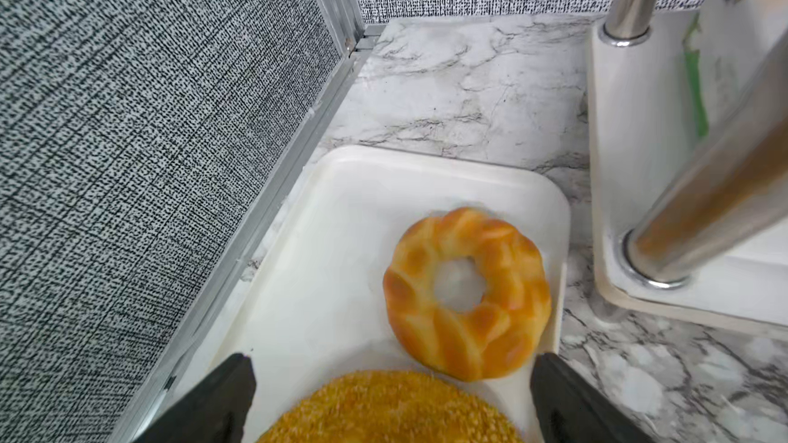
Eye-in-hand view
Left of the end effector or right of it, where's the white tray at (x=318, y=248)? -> I'm going with left.
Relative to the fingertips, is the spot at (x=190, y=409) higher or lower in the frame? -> In the frame, the spot at (x=190, y=409) appears lower than the fingertips.
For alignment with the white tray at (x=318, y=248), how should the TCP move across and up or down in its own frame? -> Move the gripper 2.2in left and 2.6in down.
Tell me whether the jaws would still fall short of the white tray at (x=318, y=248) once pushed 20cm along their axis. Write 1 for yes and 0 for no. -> 0
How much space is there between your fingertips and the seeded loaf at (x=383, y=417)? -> 2.6in, roughly.
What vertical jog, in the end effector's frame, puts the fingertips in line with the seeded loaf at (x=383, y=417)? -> The gripper should go 2.5in down.
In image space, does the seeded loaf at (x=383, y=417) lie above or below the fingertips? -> In the photo, the seeded loaf at (x=383, y=417) is below the fingertips.
